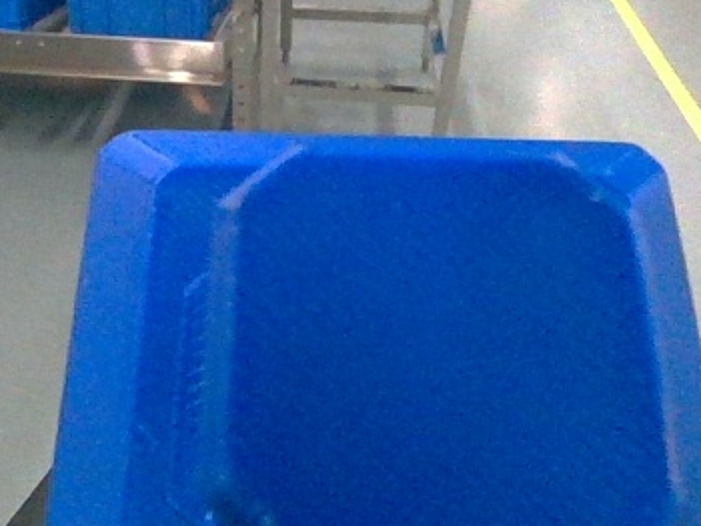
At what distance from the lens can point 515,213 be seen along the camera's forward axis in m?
0.066

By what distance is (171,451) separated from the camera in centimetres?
6.4

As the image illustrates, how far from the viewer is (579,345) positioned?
0.211 feet

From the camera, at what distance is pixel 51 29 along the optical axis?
1.916m

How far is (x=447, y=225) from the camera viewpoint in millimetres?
64

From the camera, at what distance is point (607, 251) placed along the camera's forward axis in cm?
6.6

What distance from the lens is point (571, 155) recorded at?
0.071 meters

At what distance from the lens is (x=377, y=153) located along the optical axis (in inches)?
2.56

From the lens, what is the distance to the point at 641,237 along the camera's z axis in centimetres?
6.7
